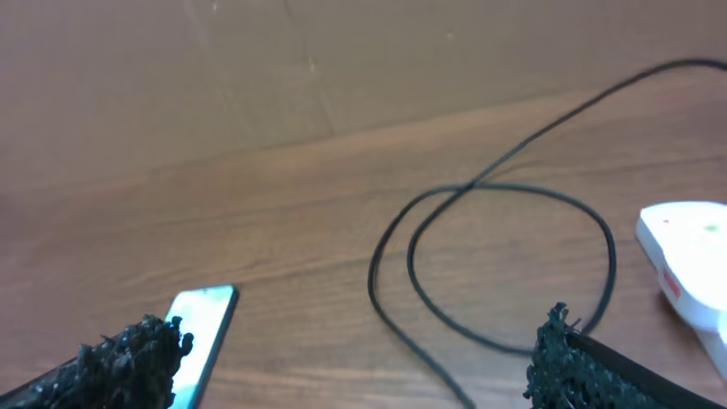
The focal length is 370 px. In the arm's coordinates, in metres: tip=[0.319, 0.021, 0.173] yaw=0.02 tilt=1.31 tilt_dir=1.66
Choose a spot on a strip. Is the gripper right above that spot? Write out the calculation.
Strip: pixel (690, 255)
Going straight down, the gripper lands: below the picture
Offset right in the picture ≈ 0.173 m
Offset up in the picture ≈ 0.102 m
Picture right, in the arm's axes = (cos(yaw), sin(yaw)) = (cos(0.02), sin(0.02)) = (1.000, 0.020)
Picture up, in the arm's axes = (-sin(yaw), cos(yaw)) = (-0.020, 1.000)
Move = offset right * picture right + offset up * picture up = 0.173 * (1.000, 0.020) + 0.102 * (-0.020, 1.000) = (0.171, 0.105) m
Target = tip + move = (0.319, 0.021) + (0.171, 0.105) = (0.490, 0.126) m
Distance to move = sqrt(0.171^2 + 0.105^2) = 0.201 m
Lined up (within 0.02 m)? 0.201 >= 0.02, so no
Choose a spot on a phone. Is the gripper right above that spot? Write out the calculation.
Phone: pixel (203, 324)
Going straight down, the gripper lands: below the picture
Offset right in the picture ≈ -0.208 m
Offset up in the picture ≈ 0.144 m
Picture right, in the arm's axes = (cos(yaw), sin(yaw)) = (cos(0.02), sin(0.02)) = (1.000, 0.020)
Picture up, in the arm's axes = (-sin(yaw), cos(yaw)) = (-0.020, 1.000)
Move = offset right * picture right + offset up * picture up = -0.208 * (1.000, 0.020) + 0.144 * (-0.020, 1.000) = (-0.211, 0.140) m
Target = tip + move = (0.319, 0.021) + (-0.211, 0.140) = (0.108, 0.161) m
Distance to move = sqrt((-0.211)^2 + 0.140^2) = 0.253 m
Lined up (within 0.02 m)? 0.253 >= 0.02, so no
